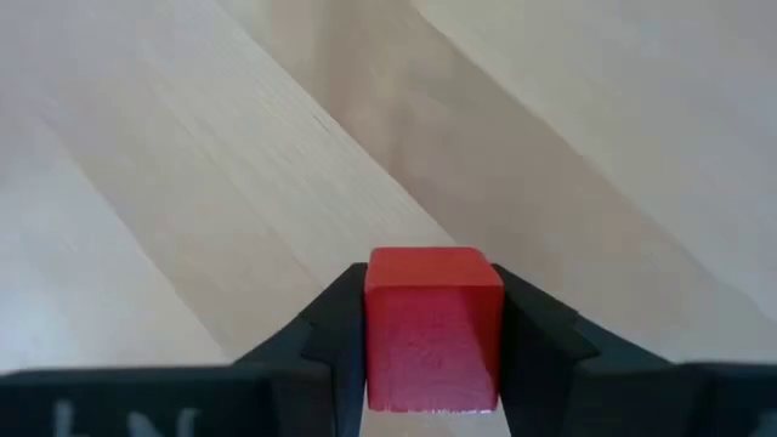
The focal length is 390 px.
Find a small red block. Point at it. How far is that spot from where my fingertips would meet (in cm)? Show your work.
Where the fingertips would meet: at (426, 282), depth ≈ 10.9 cm
Small red block: at (435, 328), depth ≈ 8.4 cm
Forward = object depth - fingertip depth = 8.4 - 10.9 = -2.5 cm
Right of the fingertips ≈ -0.1 cm
Down from the fingertips ≈ 0.5 cm
Distance = √(forward² + right² + down²) = √((-2.5)² + (-0.1)² + 0.5²) = 2.6 cm
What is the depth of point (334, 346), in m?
0.062
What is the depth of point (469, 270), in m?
0.090
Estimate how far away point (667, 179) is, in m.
0.127
